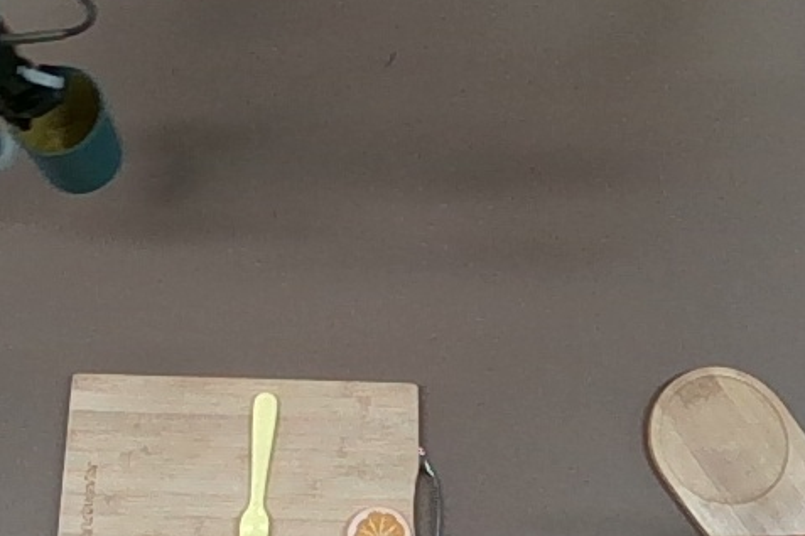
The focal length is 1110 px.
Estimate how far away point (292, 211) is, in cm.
113.9
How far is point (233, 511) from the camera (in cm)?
101.6
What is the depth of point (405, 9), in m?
1.216
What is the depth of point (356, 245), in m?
1.121
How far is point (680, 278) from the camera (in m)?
1.101
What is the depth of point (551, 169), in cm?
114.5
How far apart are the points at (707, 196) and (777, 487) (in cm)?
29.2
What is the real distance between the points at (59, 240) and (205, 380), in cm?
21.3
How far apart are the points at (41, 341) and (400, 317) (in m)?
0.355
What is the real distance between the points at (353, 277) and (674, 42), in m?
0.440
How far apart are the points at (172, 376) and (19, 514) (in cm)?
19.1
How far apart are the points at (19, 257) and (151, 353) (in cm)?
17.0
